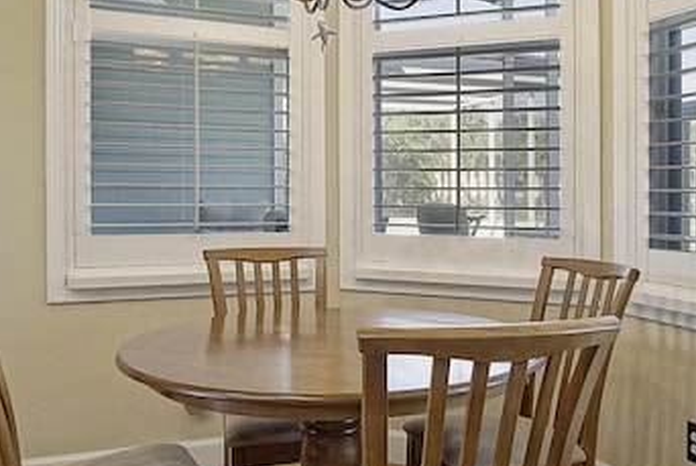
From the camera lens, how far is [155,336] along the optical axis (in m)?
2.01

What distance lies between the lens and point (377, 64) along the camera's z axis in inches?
122

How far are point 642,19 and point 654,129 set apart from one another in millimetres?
388

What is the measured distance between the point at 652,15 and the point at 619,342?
1.16 meters

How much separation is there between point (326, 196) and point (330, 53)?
63cm

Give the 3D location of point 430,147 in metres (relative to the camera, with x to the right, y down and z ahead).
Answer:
(0.35, -0.36, 3.02)

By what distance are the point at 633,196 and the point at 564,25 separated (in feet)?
2.34

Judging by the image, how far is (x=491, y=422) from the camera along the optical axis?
2144mm

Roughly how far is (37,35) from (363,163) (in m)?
1.37

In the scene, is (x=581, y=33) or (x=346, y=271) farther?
(x=346, y=271)

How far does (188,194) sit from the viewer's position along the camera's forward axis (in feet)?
9.94

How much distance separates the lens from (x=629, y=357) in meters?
2.57

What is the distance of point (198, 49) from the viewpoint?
3.01m

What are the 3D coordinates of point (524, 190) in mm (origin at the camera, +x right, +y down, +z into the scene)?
(700, -172, 2838)

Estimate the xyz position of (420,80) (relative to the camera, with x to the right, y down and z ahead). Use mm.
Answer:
(307, -645, 3012)

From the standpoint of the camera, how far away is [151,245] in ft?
9.83

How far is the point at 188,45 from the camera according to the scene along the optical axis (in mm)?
2996

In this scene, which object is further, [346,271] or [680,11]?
[346,271]

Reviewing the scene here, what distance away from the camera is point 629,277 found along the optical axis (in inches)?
78.2

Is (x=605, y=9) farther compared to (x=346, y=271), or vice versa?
(x=346, y=271)

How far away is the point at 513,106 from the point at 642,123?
533mm
